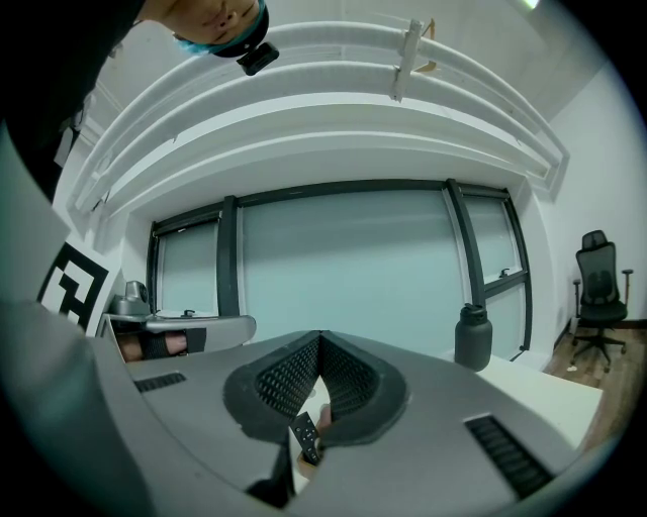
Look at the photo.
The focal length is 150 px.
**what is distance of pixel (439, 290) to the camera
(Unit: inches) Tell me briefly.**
Relative to the camera, pixel (439, 290) sits at a depth of 33.9 inches.

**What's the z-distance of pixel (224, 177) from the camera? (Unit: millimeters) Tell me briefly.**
Along the camera's viewing axis, pixel (224, 177) is 759 millimeters out.

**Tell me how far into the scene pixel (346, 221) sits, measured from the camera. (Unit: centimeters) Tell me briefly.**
From the lens, pixel (346, 221) is about 97.5 centimeters away.

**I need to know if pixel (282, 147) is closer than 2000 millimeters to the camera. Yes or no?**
Yes.

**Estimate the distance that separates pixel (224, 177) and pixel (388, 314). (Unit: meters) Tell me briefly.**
The estimated distance from pixel (388, 314) to pixel (224, 177) is 1.291 meters.

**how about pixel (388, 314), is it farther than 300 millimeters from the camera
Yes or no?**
Yes.

